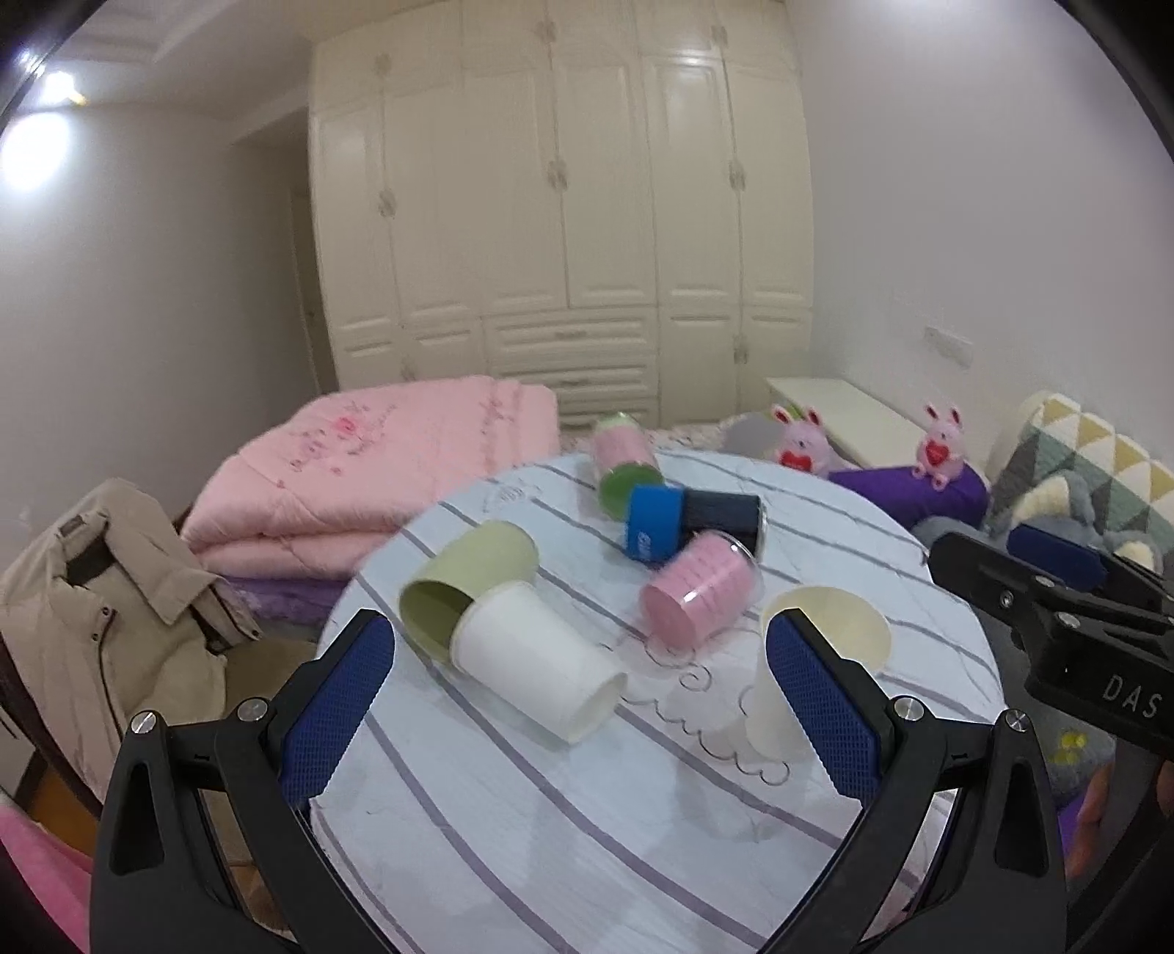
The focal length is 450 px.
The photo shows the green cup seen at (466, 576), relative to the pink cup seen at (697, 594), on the left.
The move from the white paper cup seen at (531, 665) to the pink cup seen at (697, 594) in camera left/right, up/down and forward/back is 101 mm right, 26 mm up and 49 mm forward.
